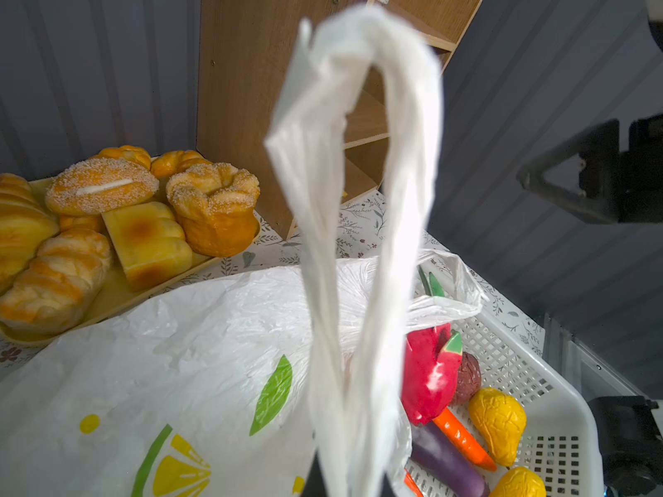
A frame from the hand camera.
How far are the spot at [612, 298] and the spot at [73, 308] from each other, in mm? Approximately 872 millimeters
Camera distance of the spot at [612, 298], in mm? Approximately 538 millimeters
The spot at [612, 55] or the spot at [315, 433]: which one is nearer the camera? The spot at [315, 433]
